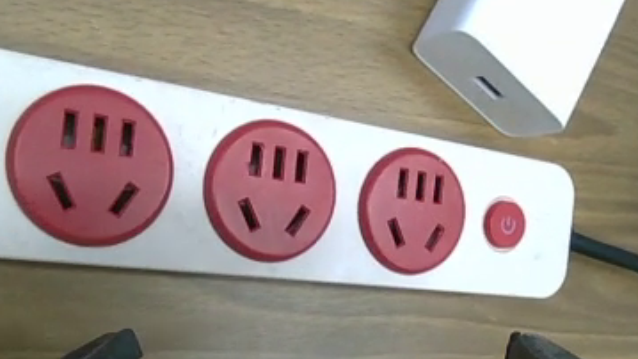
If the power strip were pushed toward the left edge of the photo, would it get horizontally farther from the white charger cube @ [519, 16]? Yes.
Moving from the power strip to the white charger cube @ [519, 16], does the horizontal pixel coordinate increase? Yes.
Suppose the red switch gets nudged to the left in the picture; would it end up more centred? Yes.
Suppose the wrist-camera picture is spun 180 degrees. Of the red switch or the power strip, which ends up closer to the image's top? The red switch.
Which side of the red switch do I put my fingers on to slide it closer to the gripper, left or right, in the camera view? Right.
